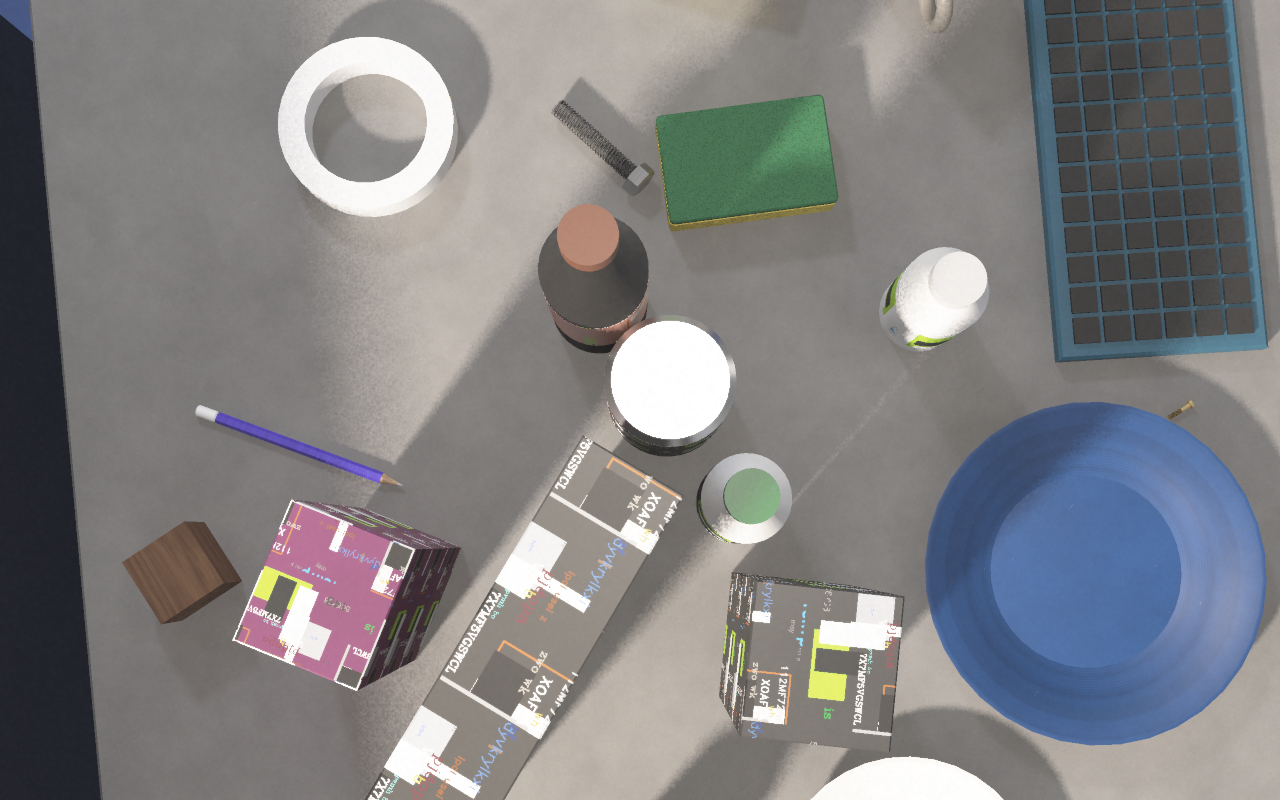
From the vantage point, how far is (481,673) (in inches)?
26.27

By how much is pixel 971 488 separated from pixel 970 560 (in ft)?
0.146

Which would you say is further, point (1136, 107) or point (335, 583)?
point (1136, 107)

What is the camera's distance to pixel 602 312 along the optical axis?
839 millimetres

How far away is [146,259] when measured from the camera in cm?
99.1

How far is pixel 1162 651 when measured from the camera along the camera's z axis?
96.3 centimetres

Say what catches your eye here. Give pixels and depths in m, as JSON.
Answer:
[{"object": "box", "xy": [531, 632], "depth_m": 0.669}, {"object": "plate", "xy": [1095, 573], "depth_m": 0.970}]

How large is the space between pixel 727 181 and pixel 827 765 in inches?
14.29

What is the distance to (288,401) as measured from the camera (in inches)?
38.71

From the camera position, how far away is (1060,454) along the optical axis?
0.971 m

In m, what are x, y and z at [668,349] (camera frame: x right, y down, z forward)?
(0.016, -0.028, 0.876)

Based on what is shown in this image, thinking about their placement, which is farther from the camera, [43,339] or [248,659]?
[43,339]

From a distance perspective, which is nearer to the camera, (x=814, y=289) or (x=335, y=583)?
(x=335, y=583)

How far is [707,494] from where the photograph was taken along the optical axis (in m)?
0.877

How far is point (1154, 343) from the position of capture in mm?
973

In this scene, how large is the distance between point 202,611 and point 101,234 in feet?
0.806

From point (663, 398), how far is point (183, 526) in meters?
0.299

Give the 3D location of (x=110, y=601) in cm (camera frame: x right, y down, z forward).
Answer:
(-32.7, 12.4, 97.2)
